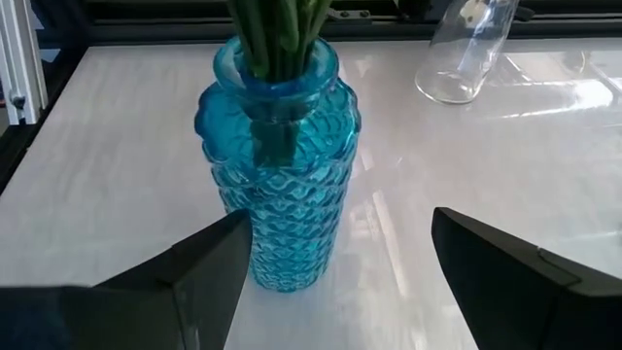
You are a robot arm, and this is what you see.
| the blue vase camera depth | 3.9 inches |
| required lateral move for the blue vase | Left |
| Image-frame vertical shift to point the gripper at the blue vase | Up |
